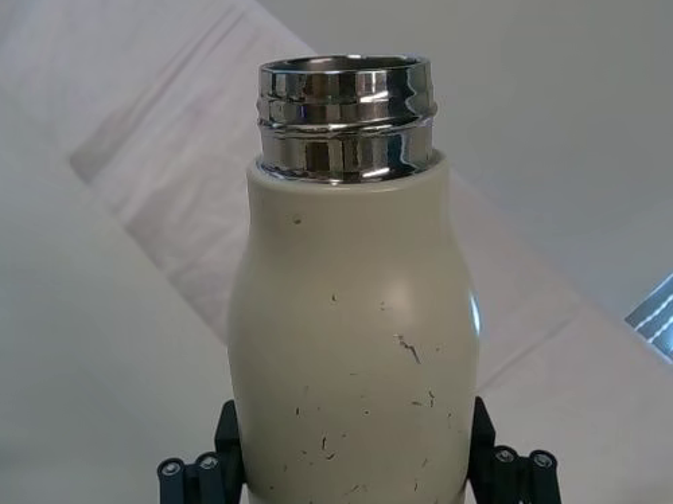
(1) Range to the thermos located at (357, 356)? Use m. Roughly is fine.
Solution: Somewhere near 0.12 m.
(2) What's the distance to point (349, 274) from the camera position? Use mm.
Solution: Its depth is about 119 mm.
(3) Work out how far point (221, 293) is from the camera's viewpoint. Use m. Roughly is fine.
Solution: 0.66 m or so.
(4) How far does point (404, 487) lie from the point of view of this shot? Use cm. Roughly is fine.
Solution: Depth: 14 cm.
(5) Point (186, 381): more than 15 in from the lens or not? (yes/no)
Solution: Yes
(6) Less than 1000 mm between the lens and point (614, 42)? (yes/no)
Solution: Yes
